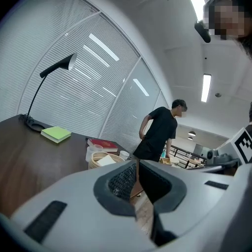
| the basket at [98, 157] camera distance | 40.8 cm |
| distance camera to the surface at [96, 61] | 74.0 cm |
| distance from the surface at [135, 75] to the basket at [98, 157] | 140.3 cm |
| depth reading for the surface at [162, 74] | 177.7 cm |
| the surface at [150, 80] observed depth | 146.7 cm |
| the surface at [132, 116] depth estimate | 141.7 cm |
| depth diff the surface at [135, 75] - the surface at [77, 104] | 41.0 cm |
